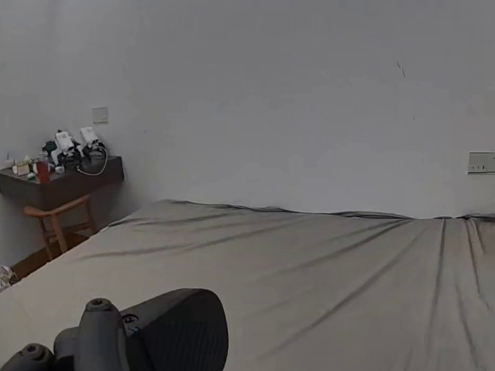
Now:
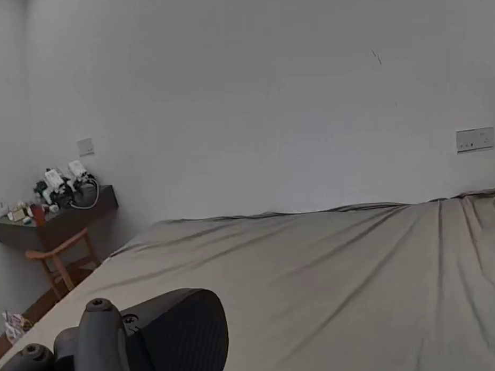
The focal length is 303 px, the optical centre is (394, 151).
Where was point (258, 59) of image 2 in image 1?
[284, 55]
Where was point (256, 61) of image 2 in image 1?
[282, 57]
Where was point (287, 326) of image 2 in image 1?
[277, 320]
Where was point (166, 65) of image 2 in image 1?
[192, 48]
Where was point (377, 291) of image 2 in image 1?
[372, 299]
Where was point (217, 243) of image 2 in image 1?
[217, 230]
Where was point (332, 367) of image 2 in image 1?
[318, 366]
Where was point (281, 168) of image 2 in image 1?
[292, 166]
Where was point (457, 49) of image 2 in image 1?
[481, 71]
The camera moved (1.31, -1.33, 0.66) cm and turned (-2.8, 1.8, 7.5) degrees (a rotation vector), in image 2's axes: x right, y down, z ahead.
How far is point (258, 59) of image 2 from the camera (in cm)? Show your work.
In image 1: (284, 55)
Lens distortion: too large to triangulate
Depth by eye: about 117.5 cm
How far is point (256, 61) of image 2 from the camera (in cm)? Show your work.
In image 1: (282, 57)
Lens distortion: too large to triangulate
Depth by eye: about 117.5 cm
